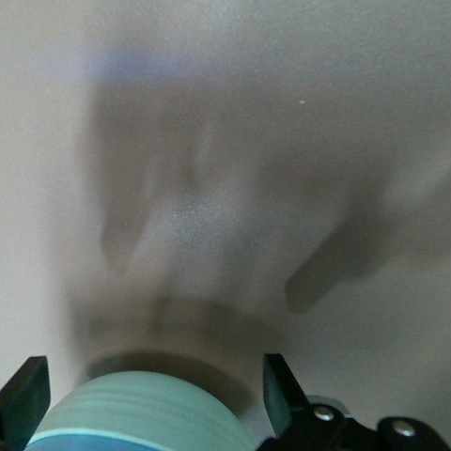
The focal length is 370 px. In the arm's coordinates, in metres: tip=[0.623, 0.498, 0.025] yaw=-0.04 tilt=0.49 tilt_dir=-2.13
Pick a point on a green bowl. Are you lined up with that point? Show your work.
Green bowl: pixel (132, 405)
Going straight down, the gripper lands at: (172, 319)
Error right in the image ~ -0.007 m
Error up in the image ~ -0.015 m
Image right, in the arm's axes = (cos(yaw), sin(yaw)) = (cos(-0.04), sin(-0.04)) = (0.999, -0.040)
Image up, in the arm's axes = (-sin(yaw), cos(yaw)) = (0.040, 0.999)
Move = error right * image right + error up * image up = -0.007 * (0.999, -0.040) + (-0.015) * (0.040, 0.999) = (-0.008, -0.015) m
New position = tip + move = (0.623, 0.498) + (-0.008, -0.015) = (0.615, 0.483) m
Length of the move = sqrt((-0.008)**2 + (-0.015)**2) = 0.017 m
Lined up (within 0.02 m)? 0.017 < 0.02, so yes
